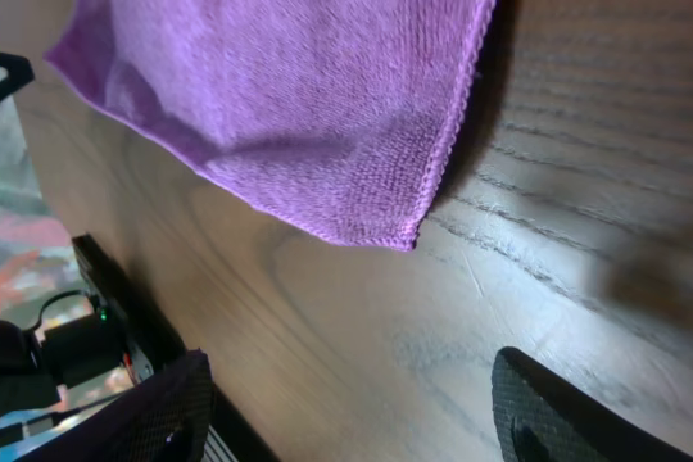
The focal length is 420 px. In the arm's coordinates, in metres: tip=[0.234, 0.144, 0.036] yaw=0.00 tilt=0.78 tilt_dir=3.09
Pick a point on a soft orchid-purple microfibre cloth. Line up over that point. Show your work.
Soft orchid-purple microfibre cloth: at (297, 94)
Going straight down, the gripper lands at: (465, 297)
Gap right in the image ~ -0.073 m
Gap up in the image ~ 0.056 m
Image right, in the arm's axes = (cos(yaw), sin(yaw)) = (cos(0.00), sin(0.00)) = (1.000, 0.000)
Image up, in the arm's axes = (-sin(yaw), cos(yaw)) = (0.000, 1.000)
Move = gap right * image right + gap up * image up = -0.073 * (1.000, 0.000) + 0.056 * (0.000, 1.000) = (-0.073, 0.056) m
New position = tip + move = (0.234, 0.144) + (-0.073, 0.056) = (0.161, 0.200) m
Length of the move = sqrt((-0.073)**2 + 0.056**2) = 0.092 m
Lined up to begin with (within 0.02 m)? 0.092 >= 0.02, so no
